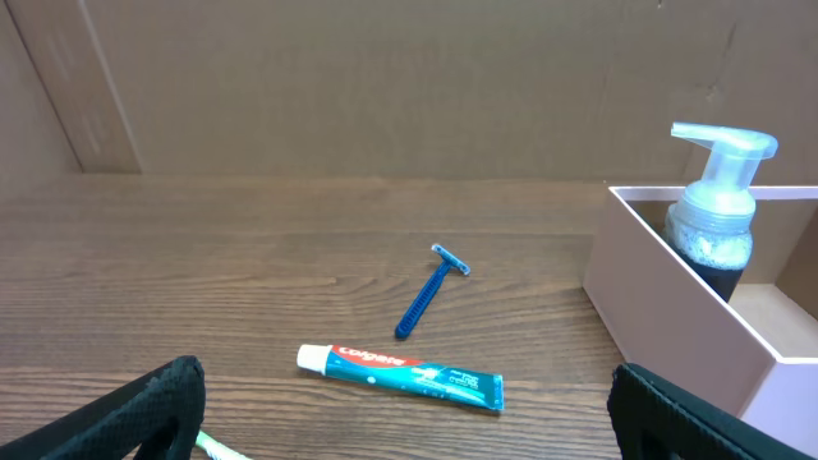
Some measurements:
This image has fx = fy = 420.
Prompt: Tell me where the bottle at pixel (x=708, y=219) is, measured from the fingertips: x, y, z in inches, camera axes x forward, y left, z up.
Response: (6.6, -7.5, 1.6)

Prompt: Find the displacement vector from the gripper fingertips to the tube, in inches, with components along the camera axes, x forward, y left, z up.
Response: (7.3, -0.5, -2.6)

